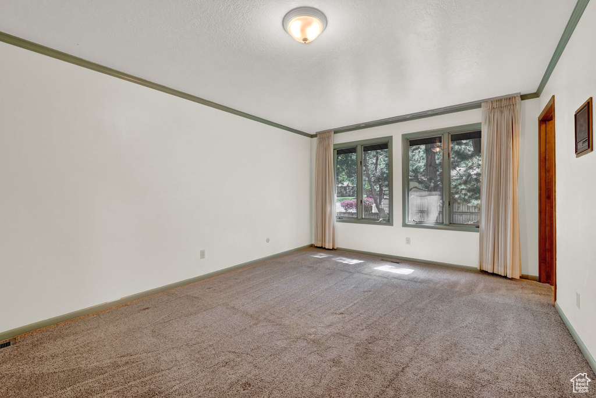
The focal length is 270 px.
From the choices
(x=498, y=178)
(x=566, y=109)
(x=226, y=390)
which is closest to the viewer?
(x=226, y=390)

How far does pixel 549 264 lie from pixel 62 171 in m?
5.79

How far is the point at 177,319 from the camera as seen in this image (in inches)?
103

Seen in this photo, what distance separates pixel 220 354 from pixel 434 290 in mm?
2630

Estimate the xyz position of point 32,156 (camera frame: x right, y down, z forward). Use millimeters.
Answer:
(-2392, -386, 2408)

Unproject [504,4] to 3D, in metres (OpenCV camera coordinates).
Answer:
(1.54, -1.44, 1.98)

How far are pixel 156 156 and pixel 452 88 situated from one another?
3.92m

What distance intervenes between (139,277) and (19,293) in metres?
0.99

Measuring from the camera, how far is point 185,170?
362 centimetres

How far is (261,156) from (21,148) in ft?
9.94

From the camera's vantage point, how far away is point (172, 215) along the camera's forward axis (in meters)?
3.46

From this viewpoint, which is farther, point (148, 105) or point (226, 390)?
point (148, 105)

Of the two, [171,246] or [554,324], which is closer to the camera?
[554,324]

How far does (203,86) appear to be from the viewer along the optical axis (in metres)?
3.42

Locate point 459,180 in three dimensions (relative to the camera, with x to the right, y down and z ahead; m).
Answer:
(2.65, -0.30, 4.39)

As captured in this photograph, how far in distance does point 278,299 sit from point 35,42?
3.43 meters

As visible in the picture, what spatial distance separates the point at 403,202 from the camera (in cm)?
484

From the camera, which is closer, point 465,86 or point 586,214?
point 586,214

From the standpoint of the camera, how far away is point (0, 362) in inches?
77.1

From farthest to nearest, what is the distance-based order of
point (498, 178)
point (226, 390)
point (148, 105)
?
point (498, 178)
point (148, 105)
point (226, 390)

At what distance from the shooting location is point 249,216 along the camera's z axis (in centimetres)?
454

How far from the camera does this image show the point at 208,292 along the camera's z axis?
3.31 m

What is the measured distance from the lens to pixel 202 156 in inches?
151
